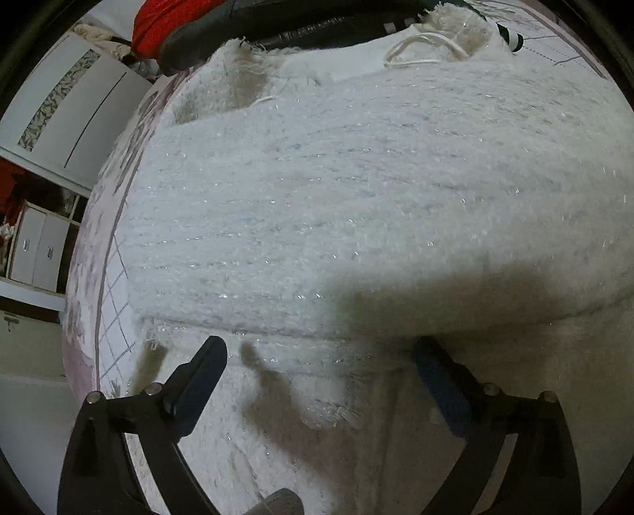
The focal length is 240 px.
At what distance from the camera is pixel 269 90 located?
182 mm

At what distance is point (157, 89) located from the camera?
61.1cm

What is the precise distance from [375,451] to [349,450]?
0.02 meters

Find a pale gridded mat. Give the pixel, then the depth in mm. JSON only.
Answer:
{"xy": [115, 317], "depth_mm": 272}

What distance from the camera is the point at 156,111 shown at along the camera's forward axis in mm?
473

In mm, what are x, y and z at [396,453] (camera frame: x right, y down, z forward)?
(47, 111, 108)

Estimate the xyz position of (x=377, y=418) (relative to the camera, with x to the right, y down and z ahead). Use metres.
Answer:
(0.035, 0.091, 0.122)

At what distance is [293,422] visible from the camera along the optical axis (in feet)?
0.45

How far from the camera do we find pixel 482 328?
0.11m

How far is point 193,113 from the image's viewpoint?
181 millimetres

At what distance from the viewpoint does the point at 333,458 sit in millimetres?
120

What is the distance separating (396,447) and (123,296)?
376mm

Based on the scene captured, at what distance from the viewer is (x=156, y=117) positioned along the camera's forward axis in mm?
445
